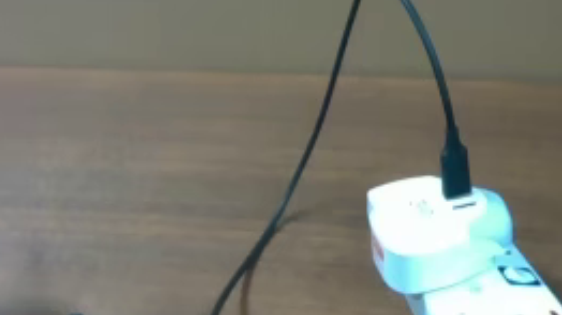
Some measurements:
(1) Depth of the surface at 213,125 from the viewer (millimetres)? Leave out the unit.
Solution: 592
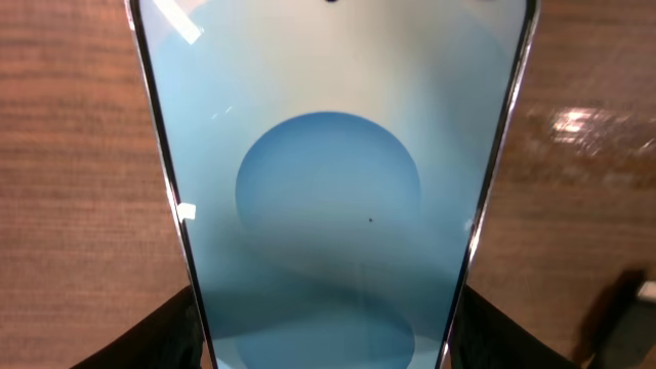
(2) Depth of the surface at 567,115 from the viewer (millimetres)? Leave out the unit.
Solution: 74
